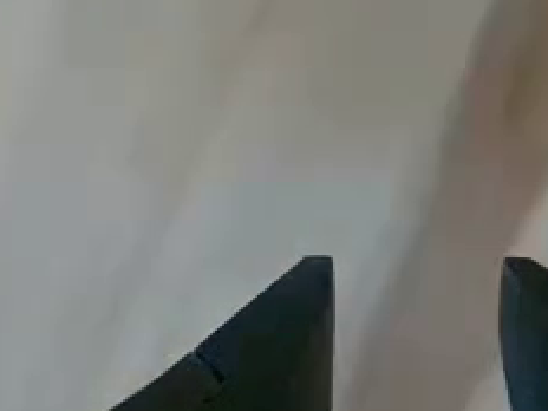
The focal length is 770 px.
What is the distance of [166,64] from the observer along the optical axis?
26.3 cm

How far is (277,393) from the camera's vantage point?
0.07m

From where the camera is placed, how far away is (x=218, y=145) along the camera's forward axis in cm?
26.4

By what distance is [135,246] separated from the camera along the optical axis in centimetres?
28.1

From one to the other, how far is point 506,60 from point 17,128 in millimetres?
172

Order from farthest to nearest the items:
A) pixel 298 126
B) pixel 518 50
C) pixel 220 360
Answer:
pixel 298 126
pixel 518 50
pixel 220 360

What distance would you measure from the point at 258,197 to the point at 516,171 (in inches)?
3.42

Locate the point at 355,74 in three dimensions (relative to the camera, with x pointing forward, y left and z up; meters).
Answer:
(0.247, -0.027, 0.043)

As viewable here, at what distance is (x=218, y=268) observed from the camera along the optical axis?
0.901 ft

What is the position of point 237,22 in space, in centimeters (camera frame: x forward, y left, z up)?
(25.3, 1.2, 6.1)

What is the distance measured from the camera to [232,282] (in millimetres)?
274

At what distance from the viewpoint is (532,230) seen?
243mm

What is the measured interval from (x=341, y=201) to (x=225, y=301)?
0.06 meters

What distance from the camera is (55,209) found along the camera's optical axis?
0.28 m

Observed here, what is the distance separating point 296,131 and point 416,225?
0.168ft

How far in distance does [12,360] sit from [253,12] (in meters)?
0.16

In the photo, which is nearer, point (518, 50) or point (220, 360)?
point (220, 360)

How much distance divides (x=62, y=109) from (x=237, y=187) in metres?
0.07

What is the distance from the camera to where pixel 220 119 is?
26.2 cm

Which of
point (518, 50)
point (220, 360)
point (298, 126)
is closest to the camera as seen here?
point (220, 360)

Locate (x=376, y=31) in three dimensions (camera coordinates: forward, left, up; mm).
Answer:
(242, -33, 56)

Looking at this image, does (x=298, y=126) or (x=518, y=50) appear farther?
(x=298, y=126)
